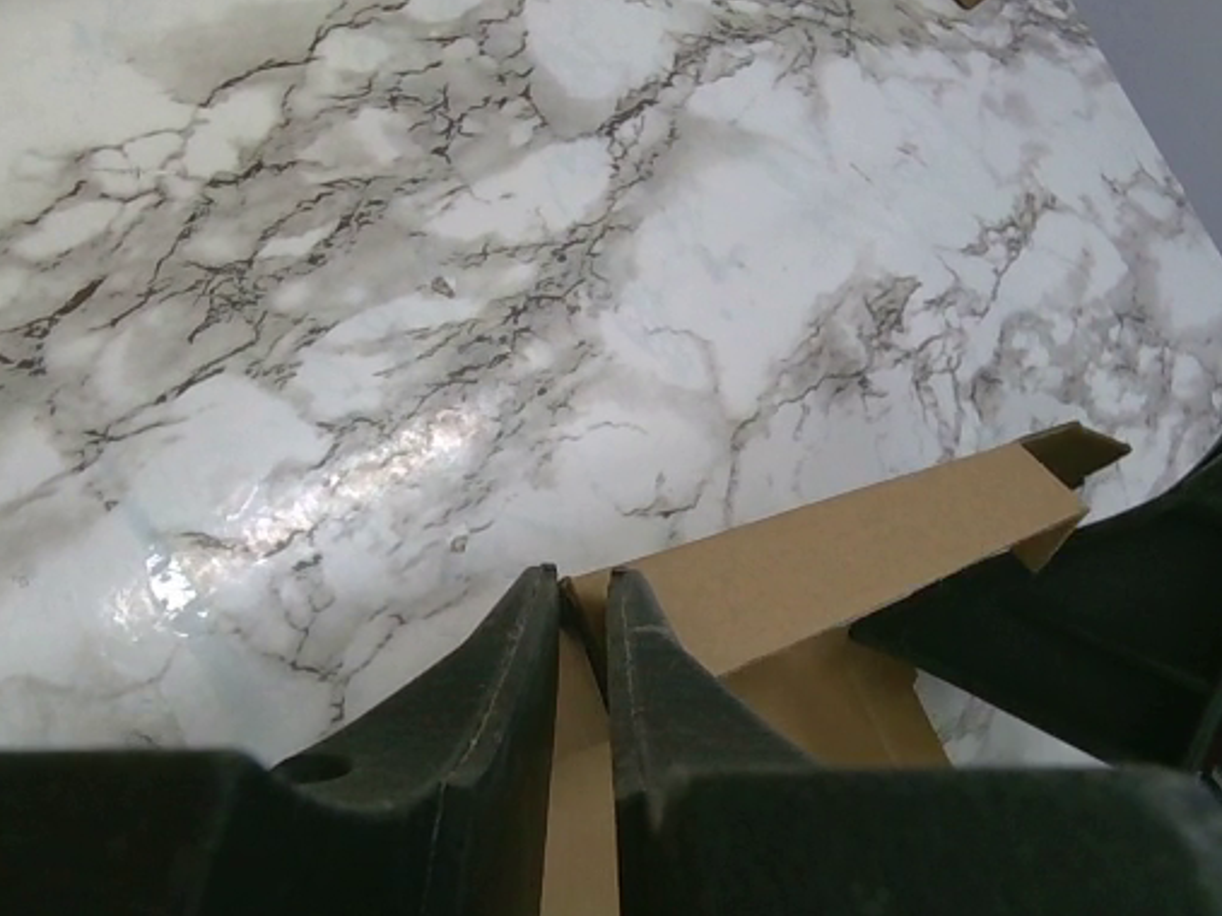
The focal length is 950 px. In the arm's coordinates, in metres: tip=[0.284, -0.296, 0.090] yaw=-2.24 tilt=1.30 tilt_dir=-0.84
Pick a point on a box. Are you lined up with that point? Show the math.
Box: at (762, 596)
Where the gripper would land if it went straight down: (580, 593)
Gap right in the image ≈ 0.035 m
Gap up in the image ≈ 0.003 m
Image right, in the arm's axes = (cos(yaw), sin(yaw)) = (cos(-2.24), sin(-2.24)) = (-0.620, -0.784)
Image up, in the arm's axes = (-sin(yaw), cos(yaw)) = (0.784, -0.620)
Move = gap right × image right + gap up × image up = 0.035 × (-0.620, -0.784) + 0.003 × (0.784, -0.620) = (-0.019, -0.029) m
New position = tip + move = (0.284, -0.296) + (-0.019, -0.029) = (0.265, -0.325) m
Distance to move = √((-0.019)² + (-0.029)²) = 0.035 m
Lined up (within 0.02 m)? 0.035 ≥ 0.02, so no
